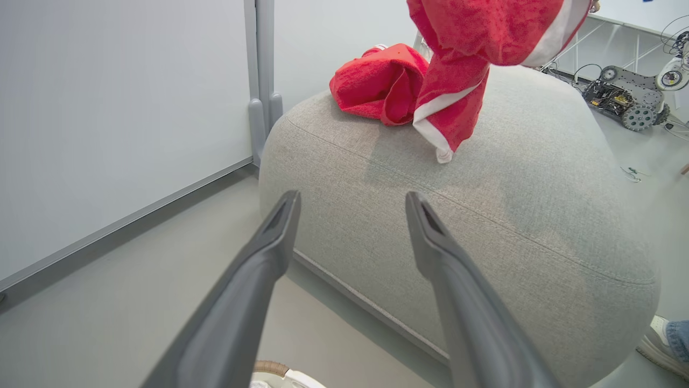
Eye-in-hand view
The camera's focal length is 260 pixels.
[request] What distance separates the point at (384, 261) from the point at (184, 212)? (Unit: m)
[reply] 0.534 meters
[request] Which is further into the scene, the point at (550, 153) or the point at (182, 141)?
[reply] the point at (182, 141)
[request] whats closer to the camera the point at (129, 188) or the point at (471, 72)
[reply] the point at (471, 72)
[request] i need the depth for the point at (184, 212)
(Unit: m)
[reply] 0.632 meters
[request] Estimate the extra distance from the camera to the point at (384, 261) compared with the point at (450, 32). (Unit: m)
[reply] 0.141 meters
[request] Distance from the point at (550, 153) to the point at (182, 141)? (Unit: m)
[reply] 0.657 meters
